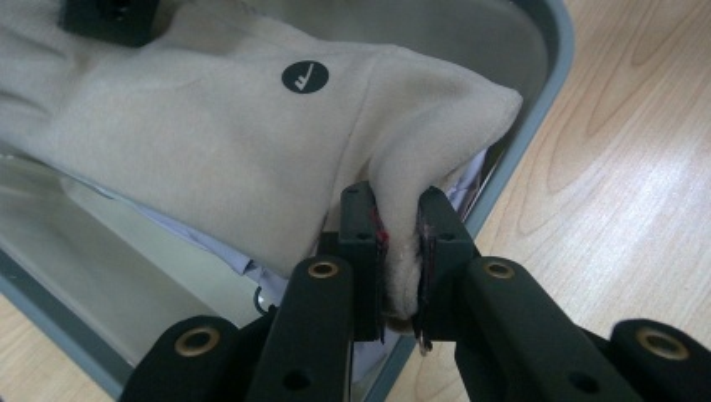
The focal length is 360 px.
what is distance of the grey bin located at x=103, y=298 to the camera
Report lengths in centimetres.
14.9 centimeters.
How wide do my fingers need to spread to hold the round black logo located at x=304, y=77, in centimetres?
1.6 centimeters.
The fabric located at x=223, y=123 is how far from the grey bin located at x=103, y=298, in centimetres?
9.4 centimeters.
